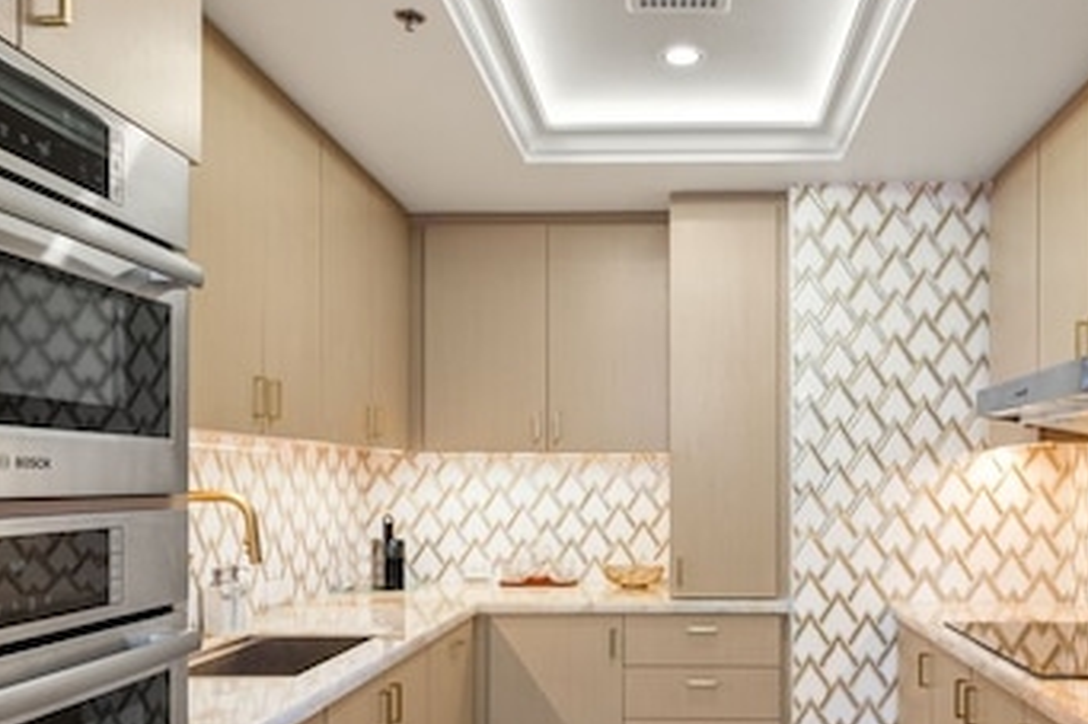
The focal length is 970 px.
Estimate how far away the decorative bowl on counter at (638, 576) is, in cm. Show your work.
Opposite edges: (604, 576), (665, 576)
Real size: about 24.7 cm
Apparent size = 665 - 604 = 61 px
Depth = focal length * real size / apparent size = 970 * 24.7 / 61 = 392.8 cm
